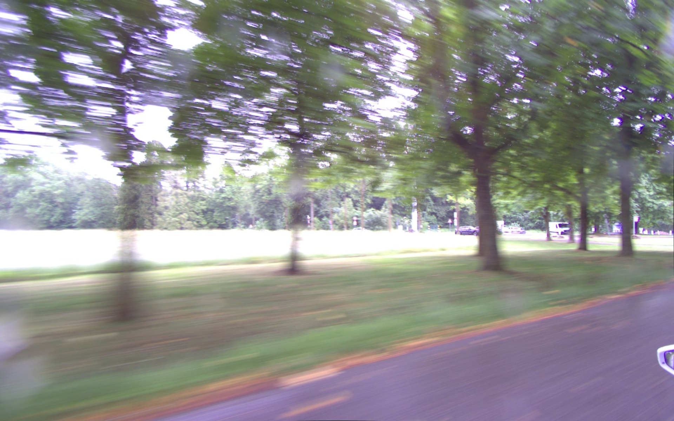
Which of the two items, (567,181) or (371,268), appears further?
(567,181)

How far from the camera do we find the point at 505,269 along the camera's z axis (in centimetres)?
1018

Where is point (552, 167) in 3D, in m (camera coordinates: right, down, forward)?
(10.19, -2.07, 16.53)

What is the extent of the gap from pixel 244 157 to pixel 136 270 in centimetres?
970

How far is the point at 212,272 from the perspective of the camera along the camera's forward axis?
10926 mm

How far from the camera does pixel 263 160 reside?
15.8 metres

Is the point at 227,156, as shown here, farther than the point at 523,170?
No

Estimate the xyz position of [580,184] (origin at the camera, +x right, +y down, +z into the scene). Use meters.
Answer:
(15.16, -1.76, 21.74)

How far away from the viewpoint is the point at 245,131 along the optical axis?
49.5ft

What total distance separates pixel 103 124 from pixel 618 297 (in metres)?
12.9

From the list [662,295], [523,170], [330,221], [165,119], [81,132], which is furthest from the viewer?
[330,221]

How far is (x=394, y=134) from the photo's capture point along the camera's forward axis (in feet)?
43.4

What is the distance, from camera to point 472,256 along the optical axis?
1571cm

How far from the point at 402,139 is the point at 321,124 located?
958cm

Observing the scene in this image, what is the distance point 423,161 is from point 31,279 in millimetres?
16380

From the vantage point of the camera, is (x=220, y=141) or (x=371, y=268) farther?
(x=220, y=141)

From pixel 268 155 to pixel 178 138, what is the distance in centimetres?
558

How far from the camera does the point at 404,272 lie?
407 inches

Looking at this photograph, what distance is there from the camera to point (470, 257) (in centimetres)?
1542

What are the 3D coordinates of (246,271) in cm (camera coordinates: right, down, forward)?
(-303, 181, 1124)

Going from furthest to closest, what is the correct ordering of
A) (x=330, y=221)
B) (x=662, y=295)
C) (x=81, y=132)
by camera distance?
(x=330, y=221) > (x=81, y=132) > (x=662, y=295)

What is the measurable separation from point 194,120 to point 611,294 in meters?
11.0

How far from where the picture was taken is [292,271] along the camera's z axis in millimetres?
11409
